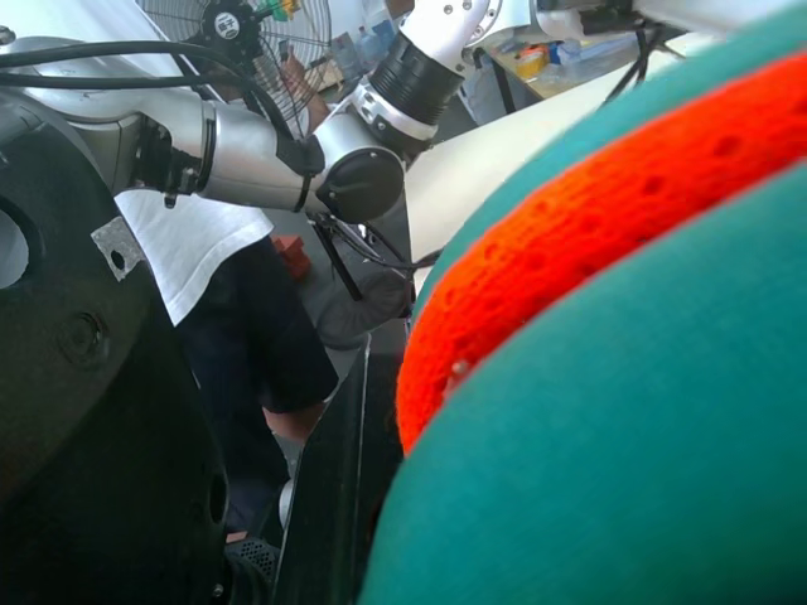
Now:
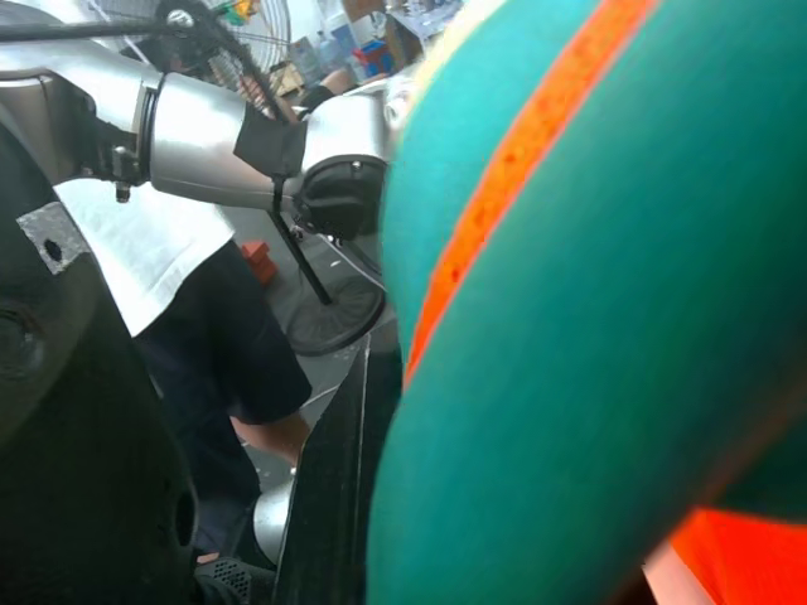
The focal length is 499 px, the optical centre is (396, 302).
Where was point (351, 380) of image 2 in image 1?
on the gripper
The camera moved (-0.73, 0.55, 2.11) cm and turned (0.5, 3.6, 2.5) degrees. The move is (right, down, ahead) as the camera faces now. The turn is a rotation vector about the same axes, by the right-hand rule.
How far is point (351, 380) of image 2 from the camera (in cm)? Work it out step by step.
Same point in image 1: it moves with the camera, so can't triangulate
Depth by eye ~ 7.7 cm
